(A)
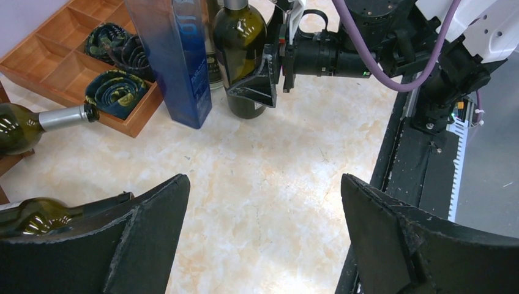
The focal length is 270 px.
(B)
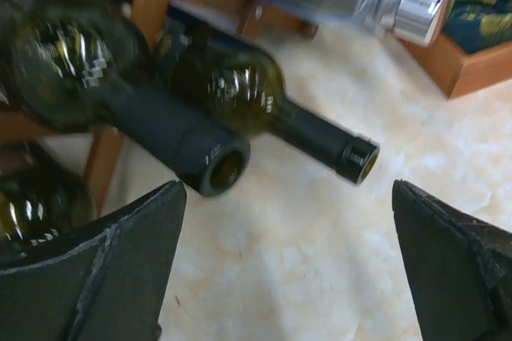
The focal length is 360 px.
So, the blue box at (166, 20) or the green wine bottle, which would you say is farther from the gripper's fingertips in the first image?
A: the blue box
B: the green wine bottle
B

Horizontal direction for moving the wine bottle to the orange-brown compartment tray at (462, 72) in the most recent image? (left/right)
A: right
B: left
A

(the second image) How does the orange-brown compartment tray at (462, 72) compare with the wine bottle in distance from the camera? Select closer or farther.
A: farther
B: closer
A

